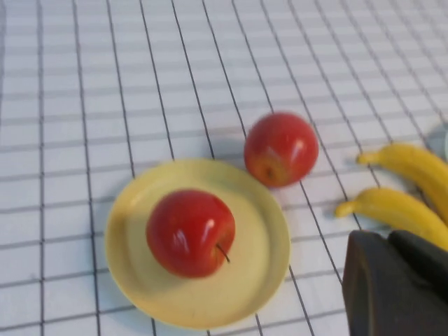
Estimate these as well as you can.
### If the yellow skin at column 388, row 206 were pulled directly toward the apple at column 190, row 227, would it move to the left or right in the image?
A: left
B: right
A: left

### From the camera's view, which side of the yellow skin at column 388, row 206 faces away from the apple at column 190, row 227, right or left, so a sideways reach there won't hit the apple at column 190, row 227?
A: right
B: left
A: right

